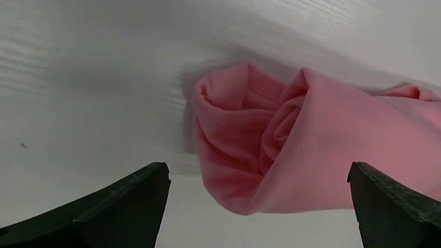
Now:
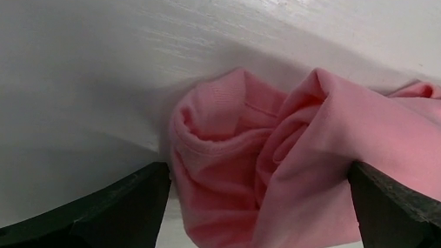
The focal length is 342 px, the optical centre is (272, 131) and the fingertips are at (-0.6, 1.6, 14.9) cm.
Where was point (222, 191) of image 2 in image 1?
[231, 154]
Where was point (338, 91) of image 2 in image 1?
[322, 87]
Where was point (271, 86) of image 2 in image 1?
[272, 78]
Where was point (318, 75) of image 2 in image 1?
[304, 73]
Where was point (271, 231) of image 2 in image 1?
[269, 192]
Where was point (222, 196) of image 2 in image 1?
[231, 158]
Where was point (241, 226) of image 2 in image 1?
[245, 184]
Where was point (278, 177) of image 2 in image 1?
[278, 151]
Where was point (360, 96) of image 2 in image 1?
[344, 93]
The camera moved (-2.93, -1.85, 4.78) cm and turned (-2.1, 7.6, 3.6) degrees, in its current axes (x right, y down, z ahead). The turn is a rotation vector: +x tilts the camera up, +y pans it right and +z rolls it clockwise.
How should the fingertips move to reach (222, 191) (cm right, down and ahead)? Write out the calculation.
Match in image 1: (231, 154)
Lens distortion: small
Corrected for the turn = (231, 154) rotated by (2.1, -7.6, -3.6) degrees = (185, 146)
Disparity in y = 146 − 191 = -45 px
Pixels from centre = 146 − 131 = 15 px
Depth = (focal length × move down − pixels from centre × move ahead) ÷ disparity = (342 × (-1.85) − 15 × 4.78) ÷ (-45) = (-632.7 − 71.7) ÷ (-45) = -704.4 ÷ (-45) = 15.7 cm
Right of the camera = (x − centre x) × depth ÷ focal length = (222 − 272) × 15.7 ÷ 342 = -2.3 cm
Down from the camera = (y − centre y) × depth ÷ focal length = (191 − 131) × 15.7 ÷ 342 = 2.8 cm
Offset = (right, down, depth) − fingertips = (-2.3, 2.8, 15.7) − (-0.6, 1.6, 14.9) = (-1.7, 1.2, 0.8) cm
Would closing now pinch that exact spot? maybe
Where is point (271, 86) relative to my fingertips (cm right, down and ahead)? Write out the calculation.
Match in image 1: (272, 78)
Lens distortion: small
Corrected for the turn = (272, 78) rotated by (2.1, -7.6, -3.6) degrees = (222, 66)
Disparity in x = 222 − 271 = -49 px
Pixels from centre = 222 − 272 = -50 px
Depth = (focal length × move right − pixels from centre × move ahead) ÷ disparity = (342 × (-2.93) − (-50) × 4.78) ÷ (-49) = (-1002.06 − (-239)) ÷ (-49) = -763.06 ÷ (-49) = 15.6 cm
Right of the camera = (x − centre x) × depth ÷ focal length = (271 − 272) × 15.6 ÷ 342 = 0.0 cm
Down from the camera = (y − centre y) × depth ÷ focal length = (86 − 131) × 15.6 ÷ 342 = -2.1 cm
Offset = (right, down, depth) − fingertips = (0.0, -2.1, 15.6) − (-0.6, 1.6, 14.9) = (0.6, -3.7, 0.7) cm
Would closing now pinch that exact spot? no
